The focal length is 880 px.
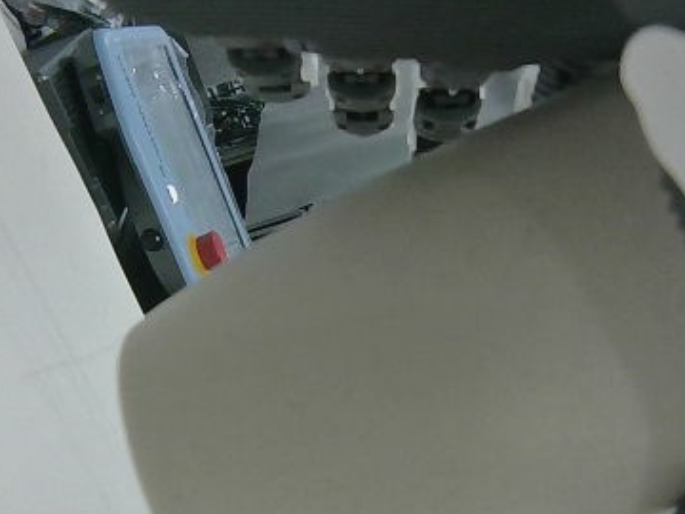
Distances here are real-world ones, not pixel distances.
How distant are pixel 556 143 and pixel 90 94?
552 mm

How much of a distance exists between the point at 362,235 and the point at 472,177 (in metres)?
0.018

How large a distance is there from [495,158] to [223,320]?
0.046 meters

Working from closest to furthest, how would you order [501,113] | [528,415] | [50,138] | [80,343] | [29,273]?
[528,415] → [501,113] → [29,273] → [80,343] → [50,138]

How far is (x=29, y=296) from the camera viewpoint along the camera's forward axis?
42.9 cm

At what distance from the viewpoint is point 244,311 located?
0.130 metres

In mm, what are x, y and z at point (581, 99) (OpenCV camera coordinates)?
(32, -21, 118)

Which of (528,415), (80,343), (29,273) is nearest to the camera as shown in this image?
(528,415)

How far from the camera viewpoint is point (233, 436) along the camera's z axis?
12.6 cm

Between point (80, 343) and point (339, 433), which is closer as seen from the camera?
point (339, 433)

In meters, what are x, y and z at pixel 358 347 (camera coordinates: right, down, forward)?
(0.002, 0.012, 0.119)

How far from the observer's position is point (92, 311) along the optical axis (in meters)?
0.494

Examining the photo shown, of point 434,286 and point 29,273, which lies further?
point 29,273

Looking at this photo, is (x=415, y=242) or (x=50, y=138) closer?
(x=415, y=242)

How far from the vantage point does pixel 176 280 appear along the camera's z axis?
0.648m

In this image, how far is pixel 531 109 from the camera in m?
0.125

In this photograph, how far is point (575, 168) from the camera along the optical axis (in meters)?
0.113

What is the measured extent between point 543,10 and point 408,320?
0.046 metres

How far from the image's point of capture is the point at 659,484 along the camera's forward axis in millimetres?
111

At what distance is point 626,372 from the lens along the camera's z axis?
0.107 metres

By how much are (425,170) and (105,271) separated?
0.431 metres

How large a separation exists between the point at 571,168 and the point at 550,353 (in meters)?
0.024

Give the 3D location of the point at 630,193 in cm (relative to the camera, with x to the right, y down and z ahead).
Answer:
(3.6, -0.8, 10.9)
